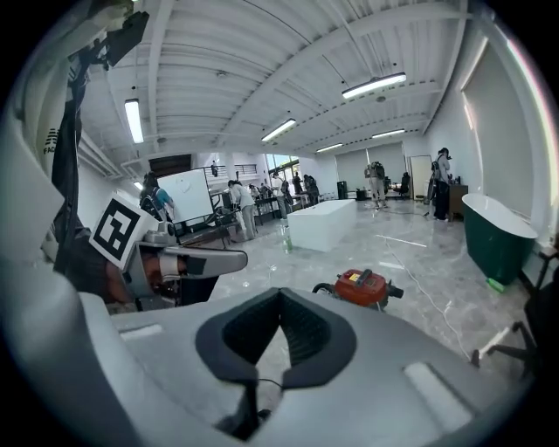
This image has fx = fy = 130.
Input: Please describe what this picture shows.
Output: The picture shows a fisheye view over a gripper in a large, bright room with a shiny floor, where several people stand among a white block-like counter, a dark green and white bathtub, and a red device on the floor.
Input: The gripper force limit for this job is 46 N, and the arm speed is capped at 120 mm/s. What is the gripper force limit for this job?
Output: 46 N.
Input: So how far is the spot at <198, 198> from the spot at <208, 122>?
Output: 1.86 meters.
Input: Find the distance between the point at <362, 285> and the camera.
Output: 0.57 meters.
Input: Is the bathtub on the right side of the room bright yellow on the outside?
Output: No, it is dark green outside.
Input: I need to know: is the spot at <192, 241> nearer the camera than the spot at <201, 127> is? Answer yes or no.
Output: No.
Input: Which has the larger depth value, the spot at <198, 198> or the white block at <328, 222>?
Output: The spot at <198, 198>.
